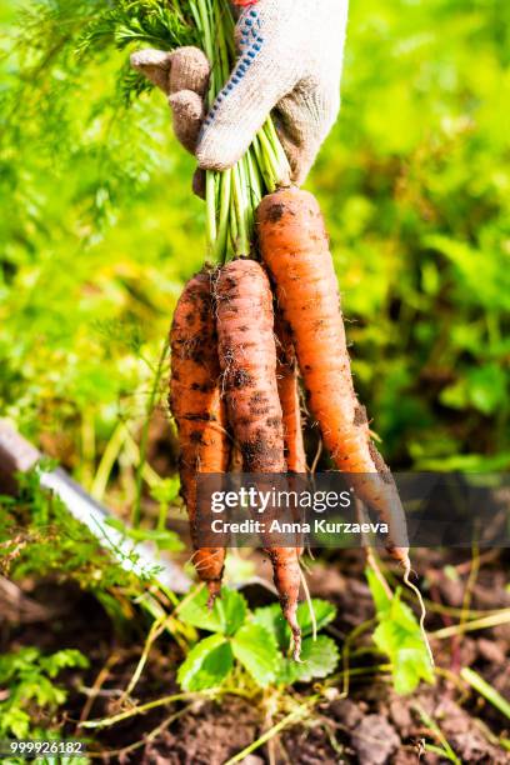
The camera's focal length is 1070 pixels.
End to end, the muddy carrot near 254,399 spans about 8 inches.
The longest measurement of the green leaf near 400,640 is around 3 inches.
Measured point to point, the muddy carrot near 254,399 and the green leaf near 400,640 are 7 inches apart.
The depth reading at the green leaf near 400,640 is 24 inches.
